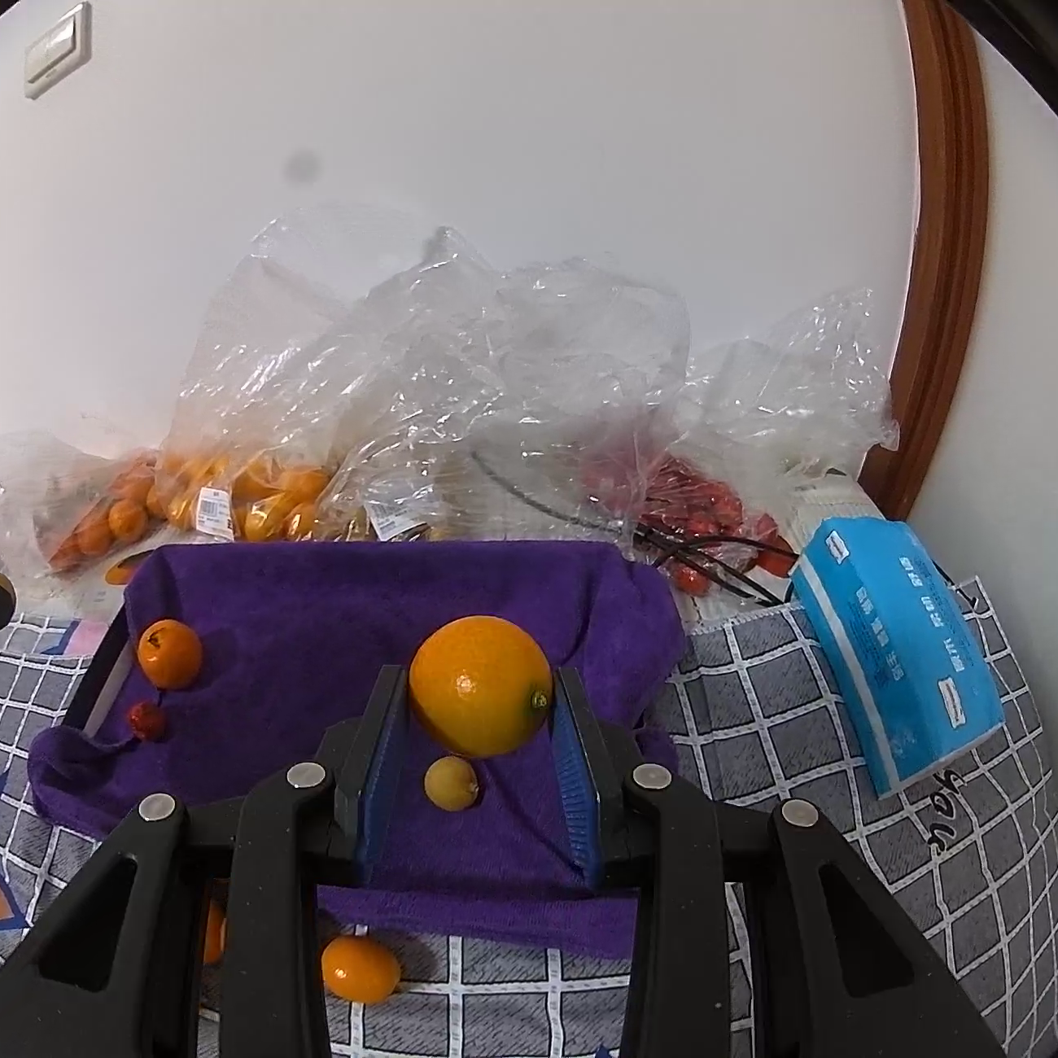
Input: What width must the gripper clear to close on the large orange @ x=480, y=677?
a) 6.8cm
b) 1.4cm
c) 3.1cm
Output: c
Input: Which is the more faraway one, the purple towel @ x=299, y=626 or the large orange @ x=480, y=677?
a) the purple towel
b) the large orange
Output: a
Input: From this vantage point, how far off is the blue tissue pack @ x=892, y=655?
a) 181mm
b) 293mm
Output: a
